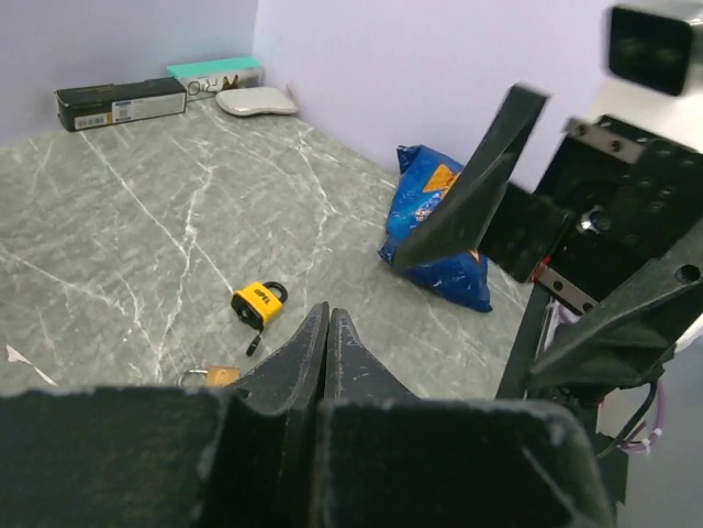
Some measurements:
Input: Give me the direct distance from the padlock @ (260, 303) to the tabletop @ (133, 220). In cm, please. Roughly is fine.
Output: My estimate is 21 cm.
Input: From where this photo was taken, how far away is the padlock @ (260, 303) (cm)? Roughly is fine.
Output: 48 cm or so.
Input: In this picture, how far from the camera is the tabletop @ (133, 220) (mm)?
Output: The tabletop @ (133, 220) sits about 543 mm away.
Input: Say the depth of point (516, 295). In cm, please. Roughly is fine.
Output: 65 cm.
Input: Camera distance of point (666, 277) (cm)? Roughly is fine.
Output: It's 17 cm away.
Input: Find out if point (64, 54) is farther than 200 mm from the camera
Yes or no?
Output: Yes
